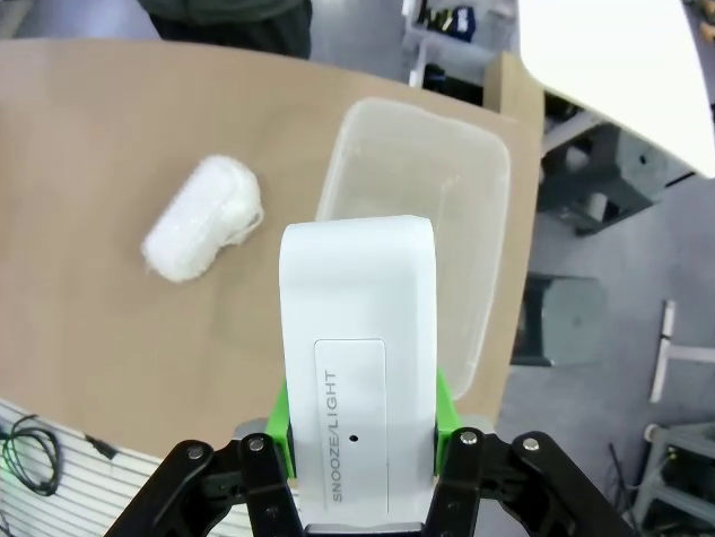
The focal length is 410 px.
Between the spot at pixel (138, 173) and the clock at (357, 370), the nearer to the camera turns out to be the clock at (357, 370).
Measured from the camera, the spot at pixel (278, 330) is 51.9 cm away.
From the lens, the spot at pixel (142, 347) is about 49.0 cm away.
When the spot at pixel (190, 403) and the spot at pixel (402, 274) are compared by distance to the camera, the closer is the spot at pixel (402, 274).
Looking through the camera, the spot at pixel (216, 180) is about 43.8 cm away.
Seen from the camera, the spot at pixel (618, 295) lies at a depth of 165.9 cm.
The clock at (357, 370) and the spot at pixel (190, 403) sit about 47.0 cm from each other.
